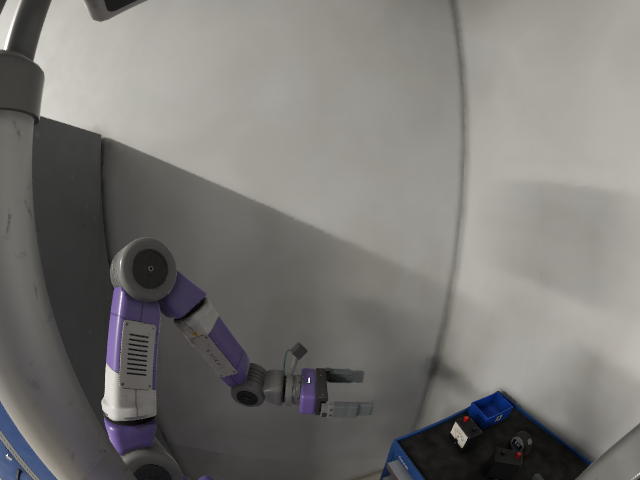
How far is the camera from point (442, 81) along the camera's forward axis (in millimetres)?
876

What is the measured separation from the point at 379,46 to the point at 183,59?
24.66 inches

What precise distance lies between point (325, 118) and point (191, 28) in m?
0.506

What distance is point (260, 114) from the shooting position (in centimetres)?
72.9

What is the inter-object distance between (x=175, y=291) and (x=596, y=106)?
3.440 feet

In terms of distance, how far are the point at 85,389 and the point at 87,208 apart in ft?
1.454

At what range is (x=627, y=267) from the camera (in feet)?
1.287

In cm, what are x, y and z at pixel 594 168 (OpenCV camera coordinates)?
(72.4, -18.9, 47.3)

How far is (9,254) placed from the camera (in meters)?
0.062

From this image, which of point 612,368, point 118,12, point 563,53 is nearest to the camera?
point 118,12

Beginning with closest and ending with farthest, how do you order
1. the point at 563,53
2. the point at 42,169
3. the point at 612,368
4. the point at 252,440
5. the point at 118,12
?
the point at 118,12 → the point at 42,169 → the point at 612,368 → the point at 563,53 → the point at 252,440

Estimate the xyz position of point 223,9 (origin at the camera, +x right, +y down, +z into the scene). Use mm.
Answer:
(-291, -695, 614)

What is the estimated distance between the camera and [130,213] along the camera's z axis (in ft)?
2.210

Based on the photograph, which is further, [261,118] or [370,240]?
[370,240]

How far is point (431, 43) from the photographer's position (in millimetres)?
831

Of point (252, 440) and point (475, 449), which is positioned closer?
point (475, 449)

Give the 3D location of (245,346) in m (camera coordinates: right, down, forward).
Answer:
(-0.246, 0.352, 0.863)

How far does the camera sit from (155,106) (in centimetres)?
63.2

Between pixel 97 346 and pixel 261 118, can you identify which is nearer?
pixel 97 346

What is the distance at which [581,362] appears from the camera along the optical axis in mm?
497

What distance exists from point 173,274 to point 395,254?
0.753 meters

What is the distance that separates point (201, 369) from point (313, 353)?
0.399 meters

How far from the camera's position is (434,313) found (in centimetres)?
108.5
